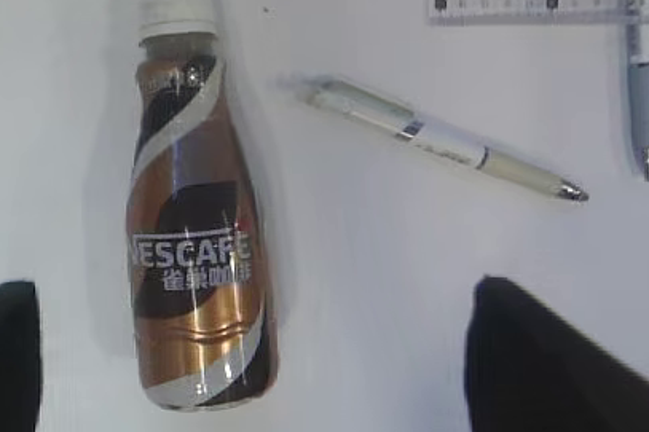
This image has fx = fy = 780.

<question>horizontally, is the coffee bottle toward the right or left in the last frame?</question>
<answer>left</answer>
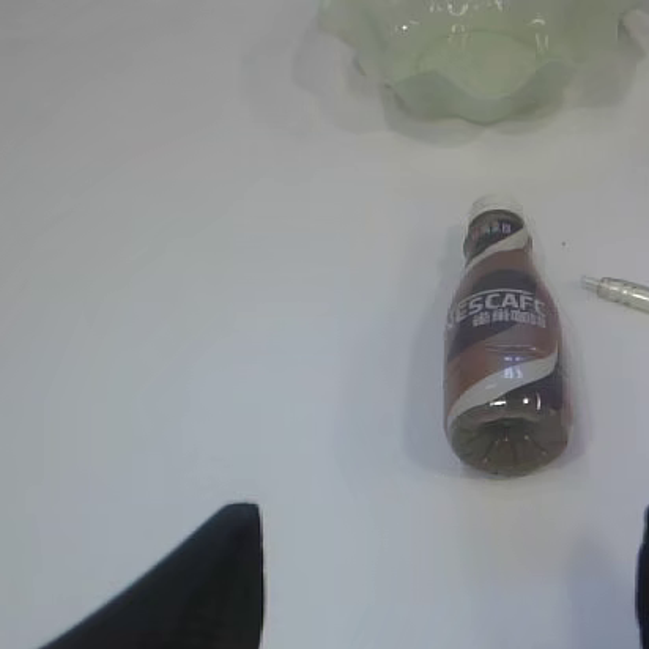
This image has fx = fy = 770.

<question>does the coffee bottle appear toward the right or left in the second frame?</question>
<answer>right</answer>
